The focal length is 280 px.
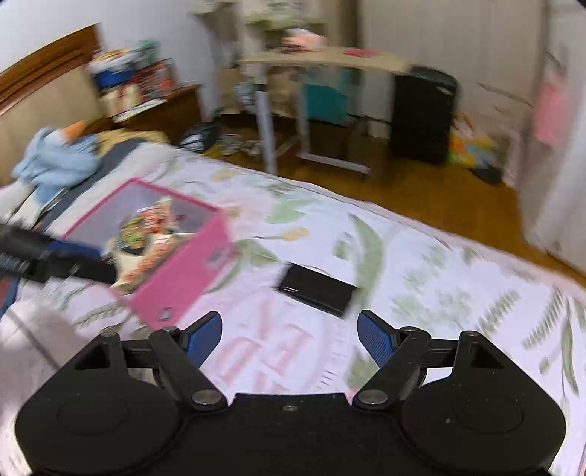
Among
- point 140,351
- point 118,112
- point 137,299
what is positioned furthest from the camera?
point 118,112

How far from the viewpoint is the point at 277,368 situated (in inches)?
13.75

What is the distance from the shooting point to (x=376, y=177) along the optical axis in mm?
1371

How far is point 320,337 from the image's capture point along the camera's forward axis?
376 mm

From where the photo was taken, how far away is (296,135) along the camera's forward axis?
1363mm

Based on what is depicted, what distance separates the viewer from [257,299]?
1.418 ft

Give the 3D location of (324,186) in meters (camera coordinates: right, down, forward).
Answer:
(0.154, -0.249, 1.344)

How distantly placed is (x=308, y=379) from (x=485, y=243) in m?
1.09

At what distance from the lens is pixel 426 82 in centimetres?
112.8

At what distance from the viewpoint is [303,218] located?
0.55 m

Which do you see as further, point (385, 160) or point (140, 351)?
point (385, 160)

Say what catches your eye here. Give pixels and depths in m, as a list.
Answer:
- pink box (179,270): 0.380 m
- bedspread (424,263): 0.446 m
- phone (315,289): 0.424 m
- noodle packet (146,232): 0.402 m

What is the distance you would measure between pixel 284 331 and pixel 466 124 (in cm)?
159.6

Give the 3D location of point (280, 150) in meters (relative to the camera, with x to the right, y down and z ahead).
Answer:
(-0.058, -0.411, 1.273)

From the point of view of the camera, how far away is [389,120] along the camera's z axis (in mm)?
1402

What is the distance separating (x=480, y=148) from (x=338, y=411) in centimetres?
177.5

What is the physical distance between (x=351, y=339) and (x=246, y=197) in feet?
1.28

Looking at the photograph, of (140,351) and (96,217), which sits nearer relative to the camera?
(140,351)
